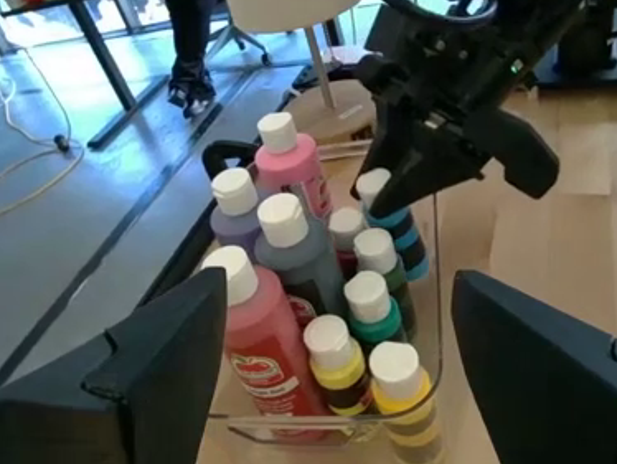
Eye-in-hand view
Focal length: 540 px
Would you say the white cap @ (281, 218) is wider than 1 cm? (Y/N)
Y

